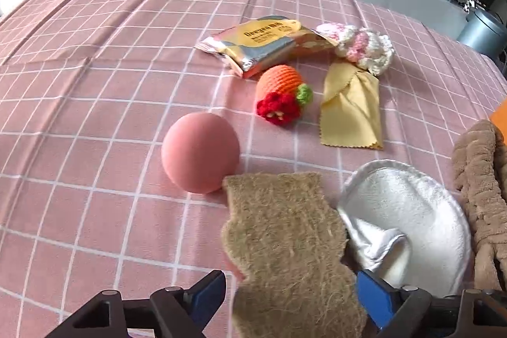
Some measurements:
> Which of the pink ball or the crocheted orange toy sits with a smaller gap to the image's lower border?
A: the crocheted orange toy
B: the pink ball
B
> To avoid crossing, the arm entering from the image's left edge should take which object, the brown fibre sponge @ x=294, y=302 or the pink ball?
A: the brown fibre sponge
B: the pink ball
B
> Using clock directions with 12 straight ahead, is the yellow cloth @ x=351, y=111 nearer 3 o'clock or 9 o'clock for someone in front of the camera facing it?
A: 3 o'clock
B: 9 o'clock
B
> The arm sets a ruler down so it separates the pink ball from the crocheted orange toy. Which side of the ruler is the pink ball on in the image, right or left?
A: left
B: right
A
